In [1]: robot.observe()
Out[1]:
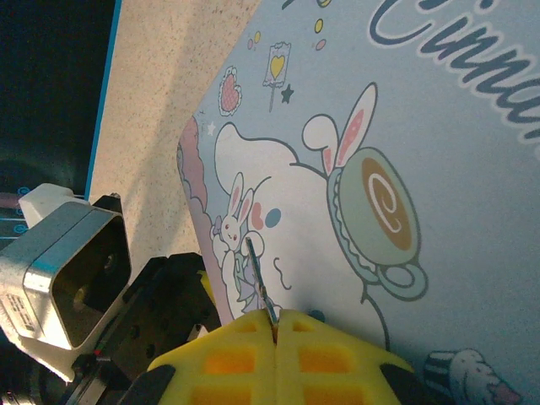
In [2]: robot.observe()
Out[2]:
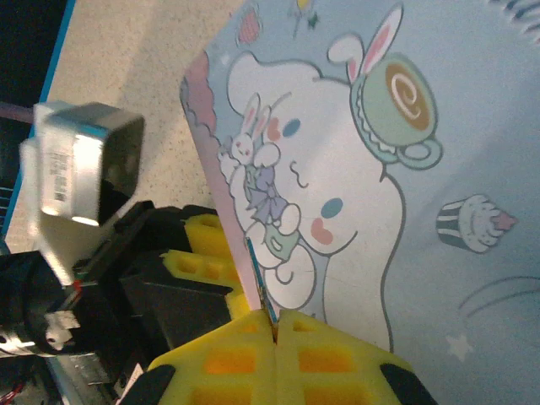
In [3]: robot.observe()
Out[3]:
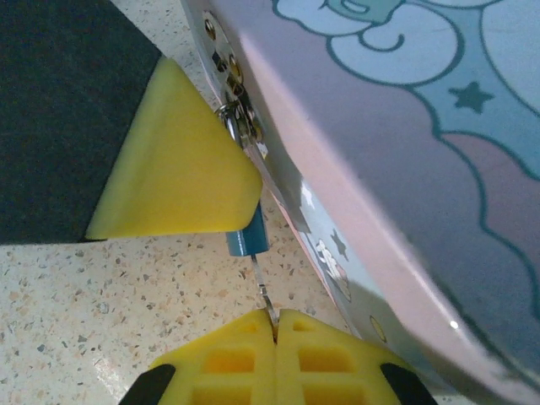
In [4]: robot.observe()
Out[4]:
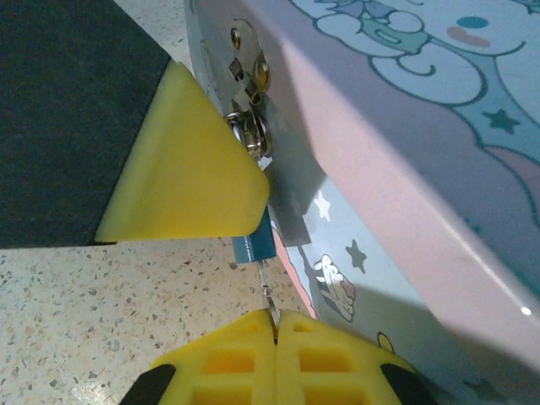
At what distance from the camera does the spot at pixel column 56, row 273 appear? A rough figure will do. Around 17 cm.
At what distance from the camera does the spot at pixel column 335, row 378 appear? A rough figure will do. Around 6 cm.
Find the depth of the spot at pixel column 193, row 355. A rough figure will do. Around 7 cm.
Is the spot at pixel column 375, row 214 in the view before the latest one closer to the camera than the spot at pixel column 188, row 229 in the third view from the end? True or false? True.
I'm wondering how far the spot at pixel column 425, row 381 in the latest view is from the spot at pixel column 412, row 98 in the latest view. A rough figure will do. Around 5 cm.
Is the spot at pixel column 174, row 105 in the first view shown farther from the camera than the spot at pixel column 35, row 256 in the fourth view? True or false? True.
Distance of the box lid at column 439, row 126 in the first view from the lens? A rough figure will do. Around 7 cm.
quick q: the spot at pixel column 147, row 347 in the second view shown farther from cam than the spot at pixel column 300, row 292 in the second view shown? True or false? True.
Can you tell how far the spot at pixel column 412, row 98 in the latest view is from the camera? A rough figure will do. Around 5 cm.
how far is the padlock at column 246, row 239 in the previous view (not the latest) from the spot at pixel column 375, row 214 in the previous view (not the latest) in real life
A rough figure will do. Around 5 cm.
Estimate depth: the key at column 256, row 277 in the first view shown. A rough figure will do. Around 11 cm.
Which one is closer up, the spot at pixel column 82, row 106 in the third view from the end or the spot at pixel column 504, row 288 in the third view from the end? The spot at pixel column 504, row 288 in the third view from the end.
